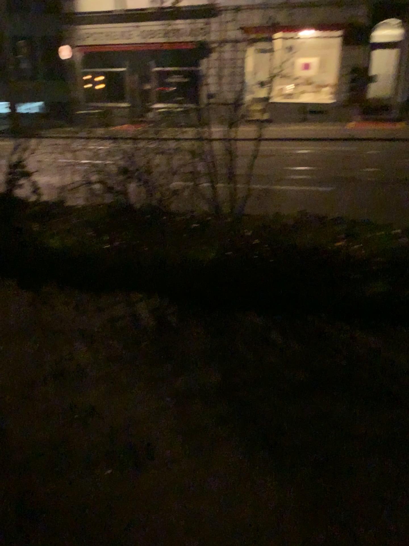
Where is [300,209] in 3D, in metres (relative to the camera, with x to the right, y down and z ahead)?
(0.90, -0.54, 4.20)

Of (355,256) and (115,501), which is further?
(355,256)

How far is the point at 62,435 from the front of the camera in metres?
2.15

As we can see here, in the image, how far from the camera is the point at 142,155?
13.3 ft

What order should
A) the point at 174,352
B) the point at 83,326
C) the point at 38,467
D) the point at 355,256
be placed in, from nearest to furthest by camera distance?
the point at 38,467 < the point at 174,352 < the point at 83,326 < the point at 355,256

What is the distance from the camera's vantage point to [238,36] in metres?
3.65

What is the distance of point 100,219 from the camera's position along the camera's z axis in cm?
456

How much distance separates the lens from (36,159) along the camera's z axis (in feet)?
13.7

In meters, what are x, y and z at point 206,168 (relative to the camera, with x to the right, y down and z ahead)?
(0.03, -0.88, 4.03)

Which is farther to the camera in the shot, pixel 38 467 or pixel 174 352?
pixel 174 352

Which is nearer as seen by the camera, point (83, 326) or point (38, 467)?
point (38, 467)

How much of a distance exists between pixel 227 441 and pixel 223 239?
2342mm

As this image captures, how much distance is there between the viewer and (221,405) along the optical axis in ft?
7.63

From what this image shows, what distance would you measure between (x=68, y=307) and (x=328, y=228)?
232 cm

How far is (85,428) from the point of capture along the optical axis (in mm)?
2184

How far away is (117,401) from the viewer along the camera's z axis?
2377mm

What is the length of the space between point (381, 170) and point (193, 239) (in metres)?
1.68

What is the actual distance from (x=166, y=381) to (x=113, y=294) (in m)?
1.35

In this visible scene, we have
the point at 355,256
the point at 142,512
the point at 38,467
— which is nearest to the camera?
the point at 142,512

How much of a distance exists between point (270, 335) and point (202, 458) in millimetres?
1169

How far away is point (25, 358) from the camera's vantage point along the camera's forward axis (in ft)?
9.12

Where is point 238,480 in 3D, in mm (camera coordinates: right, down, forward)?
(144, 878, 1861)

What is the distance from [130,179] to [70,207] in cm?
78
